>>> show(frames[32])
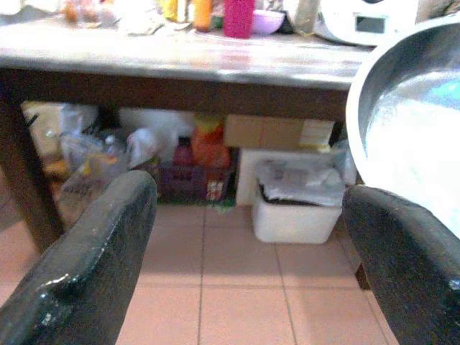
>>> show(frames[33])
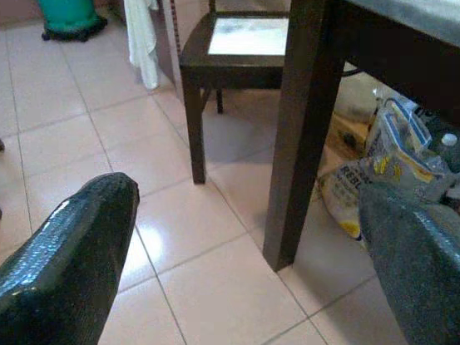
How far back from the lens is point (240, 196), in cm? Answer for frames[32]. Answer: 125.5 cm
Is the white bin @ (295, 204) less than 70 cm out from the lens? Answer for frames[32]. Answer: no
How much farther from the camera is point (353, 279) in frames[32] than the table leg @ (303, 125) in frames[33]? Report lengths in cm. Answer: 52.0 cm
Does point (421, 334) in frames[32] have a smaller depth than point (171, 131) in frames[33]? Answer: yes
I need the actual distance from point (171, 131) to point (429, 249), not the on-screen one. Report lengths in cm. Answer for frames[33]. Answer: 122.1 cm
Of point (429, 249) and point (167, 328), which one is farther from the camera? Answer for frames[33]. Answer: point (167, 328)
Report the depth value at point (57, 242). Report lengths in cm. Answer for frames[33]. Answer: 6.4 cm
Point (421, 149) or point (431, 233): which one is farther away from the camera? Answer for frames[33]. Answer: point (421, 149)
